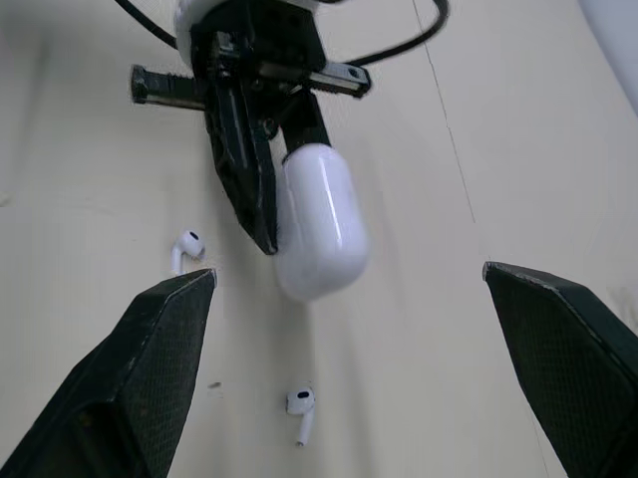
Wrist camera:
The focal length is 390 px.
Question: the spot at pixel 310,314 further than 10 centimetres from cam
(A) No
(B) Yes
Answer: (B)

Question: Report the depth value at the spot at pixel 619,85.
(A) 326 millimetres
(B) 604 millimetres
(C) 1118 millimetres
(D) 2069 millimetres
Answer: (B)

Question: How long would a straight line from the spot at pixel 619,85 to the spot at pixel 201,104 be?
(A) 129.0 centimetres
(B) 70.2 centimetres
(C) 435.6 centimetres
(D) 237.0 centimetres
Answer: (B)

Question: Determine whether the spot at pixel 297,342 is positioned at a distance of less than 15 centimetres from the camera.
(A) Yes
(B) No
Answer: (B)

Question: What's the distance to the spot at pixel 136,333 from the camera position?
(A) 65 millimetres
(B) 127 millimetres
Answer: (A)

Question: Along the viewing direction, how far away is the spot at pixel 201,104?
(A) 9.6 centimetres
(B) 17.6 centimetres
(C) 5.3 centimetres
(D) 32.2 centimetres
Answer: (B)

